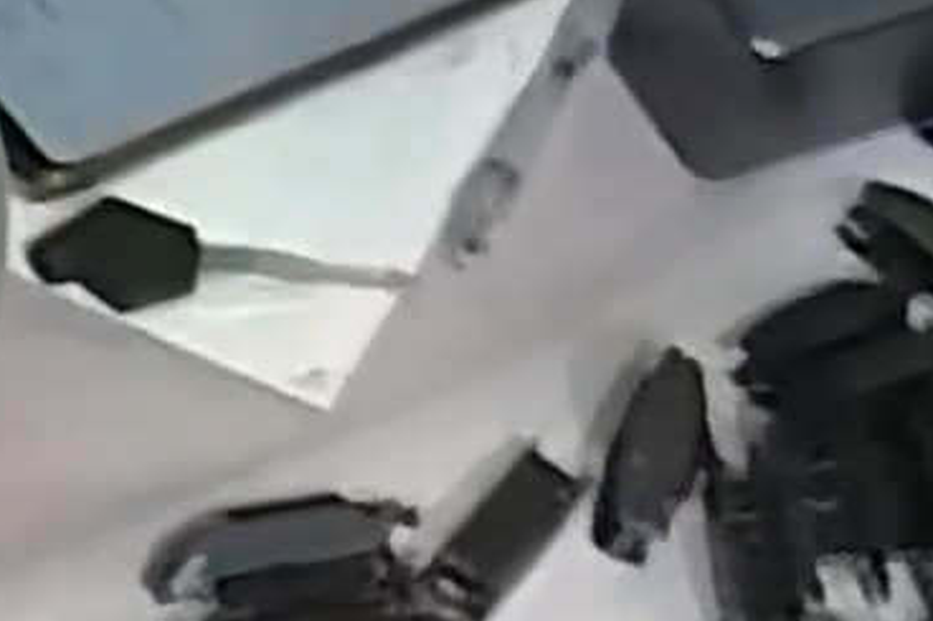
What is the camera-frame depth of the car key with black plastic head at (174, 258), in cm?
44.7
